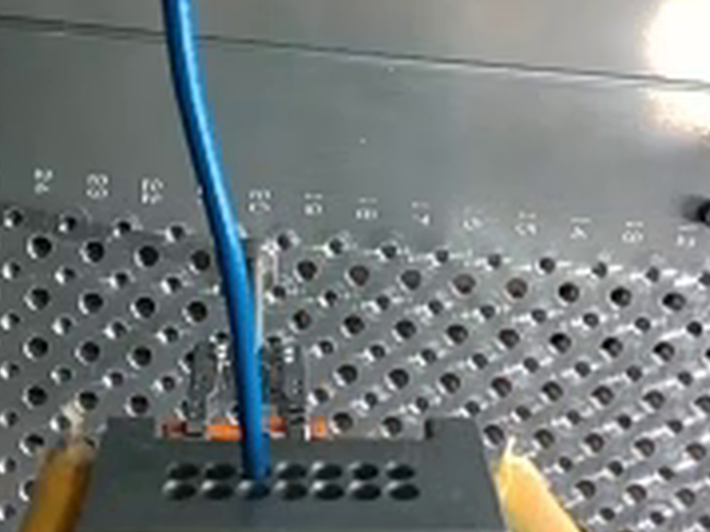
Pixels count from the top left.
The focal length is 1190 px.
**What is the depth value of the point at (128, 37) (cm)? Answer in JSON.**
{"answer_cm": 42.3}

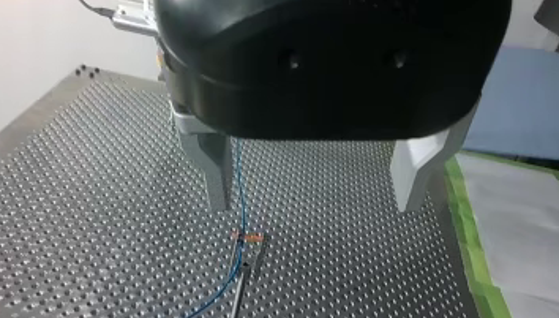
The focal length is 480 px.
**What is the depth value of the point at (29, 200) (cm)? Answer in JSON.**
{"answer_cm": 68.8}

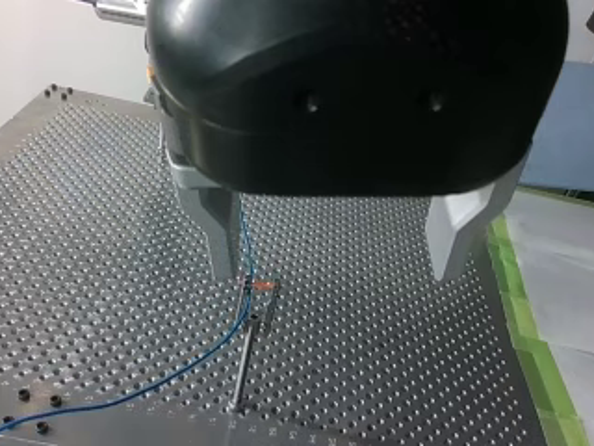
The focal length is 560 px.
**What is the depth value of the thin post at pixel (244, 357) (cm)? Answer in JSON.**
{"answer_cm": 52.5}

